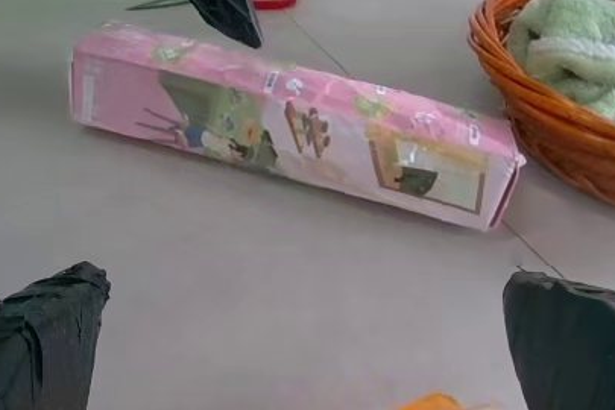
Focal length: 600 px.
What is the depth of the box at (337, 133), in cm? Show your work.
True span ≈ 26.3 cm
Endpoints: (73, 63), (515, 180)
Span in the image = √((515 - 73)² + (180 - 63)²) = 457 px
Depth = focal length × true span / span in the image = 600 × 26.3 / 457 = 34.5 cm
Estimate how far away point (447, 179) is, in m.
0.336
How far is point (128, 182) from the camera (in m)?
0.360
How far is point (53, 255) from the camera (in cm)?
31.7
